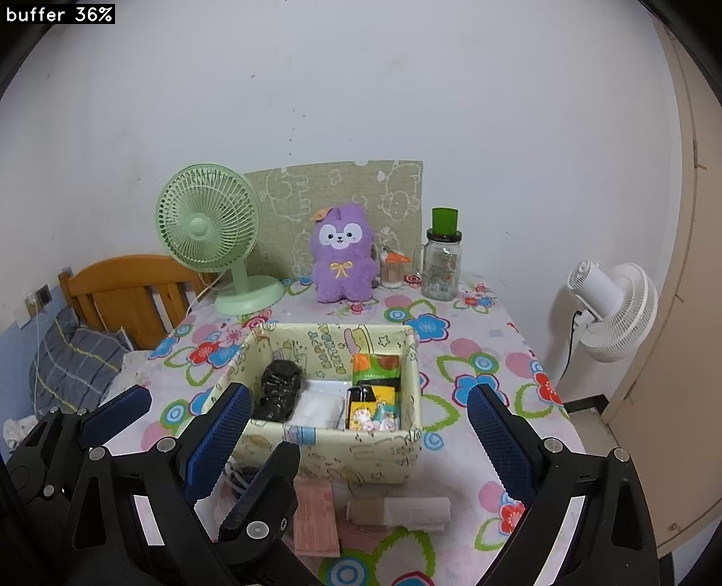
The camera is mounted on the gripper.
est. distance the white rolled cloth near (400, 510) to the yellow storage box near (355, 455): 2.9in
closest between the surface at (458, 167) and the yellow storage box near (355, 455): the yellow storage box near (355, 455)
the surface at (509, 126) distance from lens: 19.2in
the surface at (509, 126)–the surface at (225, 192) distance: 25.2in
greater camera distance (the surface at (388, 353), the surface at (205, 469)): the surface at (388, 353)
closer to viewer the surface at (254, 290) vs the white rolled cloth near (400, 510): the white rolled cloth near (400, 510)
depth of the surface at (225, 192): 16.0in
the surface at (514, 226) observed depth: 24.1in
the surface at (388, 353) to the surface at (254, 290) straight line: 15.7in
